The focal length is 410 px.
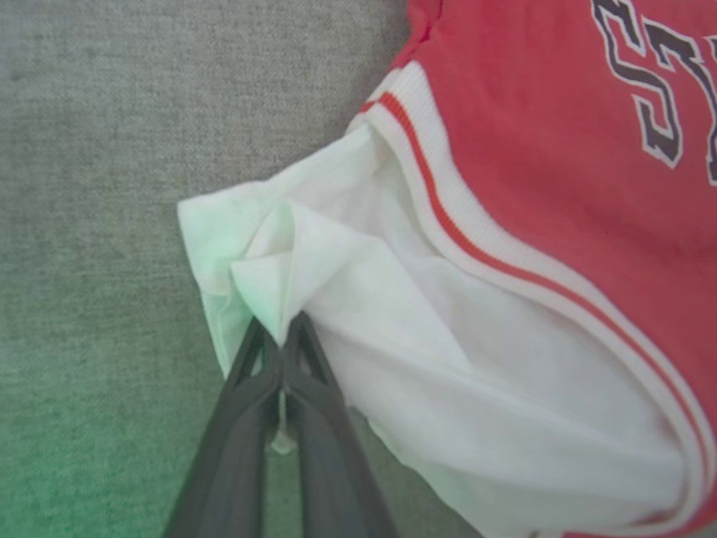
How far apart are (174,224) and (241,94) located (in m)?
0.04

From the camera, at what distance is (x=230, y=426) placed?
0.06 metres

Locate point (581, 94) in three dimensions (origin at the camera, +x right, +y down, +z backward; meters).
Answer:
(0.074, -0.059, -0.146)

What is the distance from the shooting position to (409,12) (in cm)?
11.7

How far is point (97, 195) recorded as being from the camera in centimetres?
7.9

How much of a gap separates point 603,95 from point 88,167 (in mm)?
163

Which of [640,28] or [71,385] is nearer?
[71,385]

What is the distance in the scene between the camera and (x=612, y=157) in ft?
0.50

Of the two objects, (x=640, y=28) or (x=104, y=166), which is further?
(x=640, y=28)

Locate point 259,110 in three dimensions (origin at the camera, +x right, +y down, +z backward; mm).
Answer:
(-23, -38, -94)

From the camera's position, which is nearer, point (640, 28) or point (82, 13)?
point (82, 13)

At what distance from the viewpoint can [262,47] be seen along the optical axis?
0.10 m

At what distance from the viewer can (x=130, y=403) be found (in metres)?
0.08

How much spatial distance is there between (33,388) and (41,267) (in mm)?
24

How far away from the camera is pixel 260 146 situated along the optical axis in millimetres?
93

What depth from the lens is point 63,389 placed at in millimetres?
74

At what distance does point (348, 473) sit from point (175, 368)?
0.144ft
